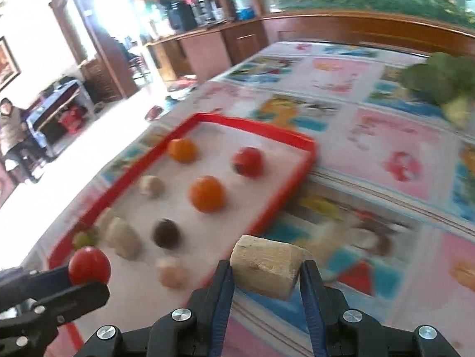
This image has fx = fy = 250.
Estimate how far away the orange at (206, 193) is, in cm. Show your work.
True size ≈ 3.4 cm
Opposite edges: (206, 176), (206, 212)
Size in pixels = 212 - 176 = 36 px
Distance = focal length · true size / size in pixels = 250 · 3.4 / 36 = 23.6 cm
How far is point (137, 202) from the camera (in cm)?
28.3
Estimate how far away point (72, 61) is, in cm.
296.0
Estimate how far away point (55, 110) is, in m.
2.33
